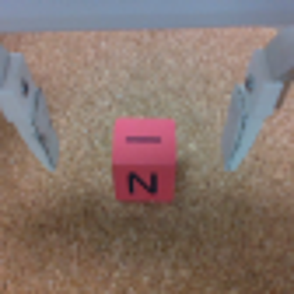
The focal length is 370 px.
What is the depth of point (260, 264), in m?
0.189
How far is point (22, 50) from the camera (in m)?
0.297
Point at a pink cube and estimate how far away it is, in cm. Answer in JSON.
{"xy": [148, 159], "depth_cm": 18.1}
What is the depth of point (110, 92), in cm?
26.5
